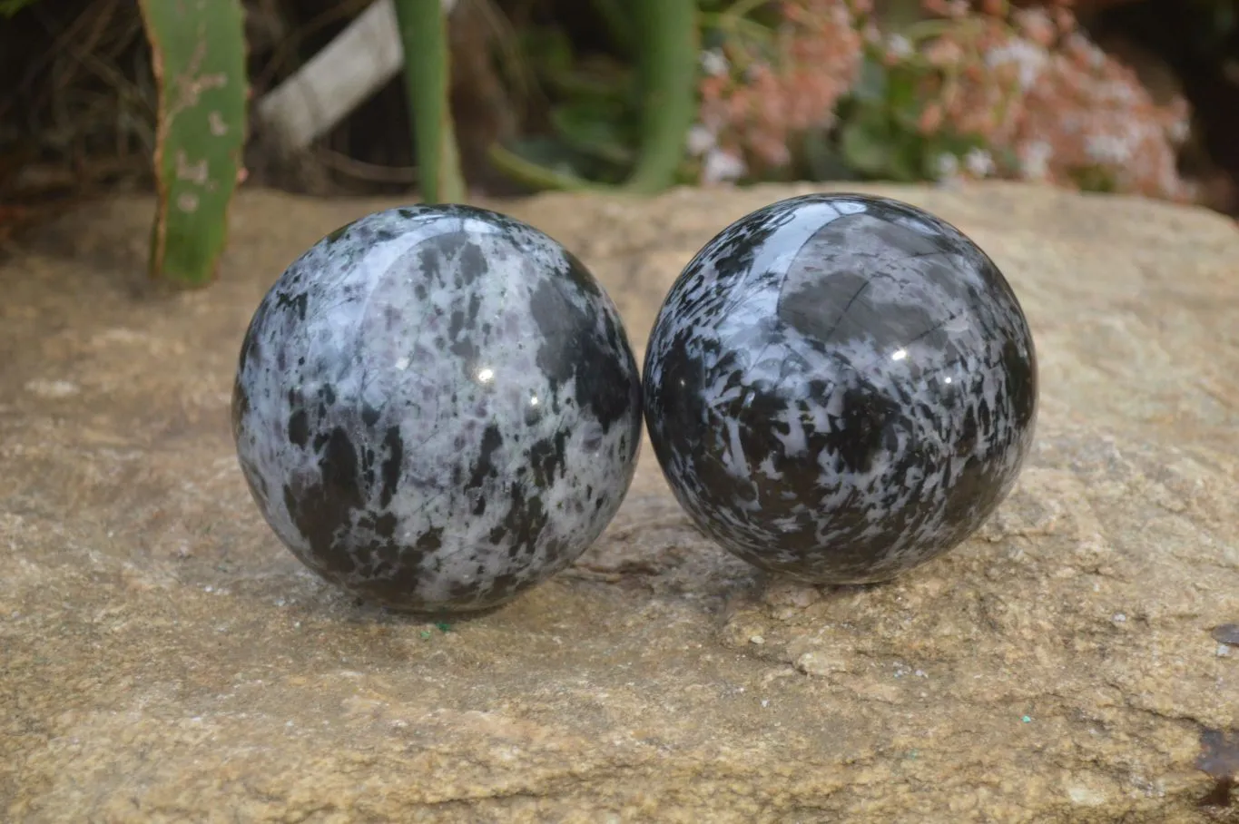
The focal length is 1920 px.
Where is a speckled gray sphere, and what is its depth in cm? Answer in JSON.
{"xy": [437, 407], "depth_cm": 29.8}
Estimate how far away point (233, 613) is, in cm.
32.8
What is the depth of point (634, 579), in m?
0.343
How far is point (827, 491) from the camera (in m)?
0.303
